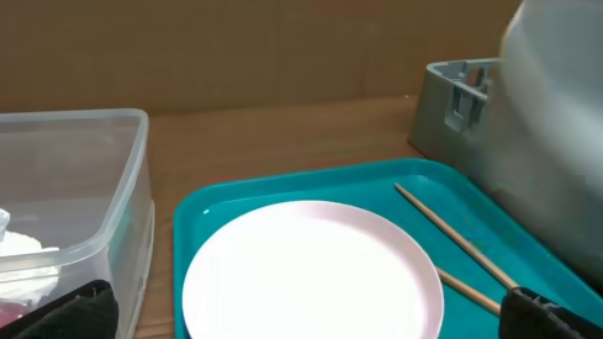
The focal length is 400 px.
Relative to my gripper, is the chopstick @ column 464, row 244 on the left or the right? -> right
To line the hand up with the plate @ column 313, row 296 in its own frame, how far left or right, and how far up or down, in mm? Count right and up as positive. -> +3, -151
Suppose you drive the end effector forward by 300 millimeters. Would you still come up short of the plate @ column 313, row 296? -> no
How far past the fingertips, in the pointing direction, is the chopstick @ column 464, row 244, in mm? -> 217
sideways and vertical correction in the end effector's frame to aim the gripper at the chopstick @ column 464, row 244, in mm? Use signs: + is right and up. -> +137, -151
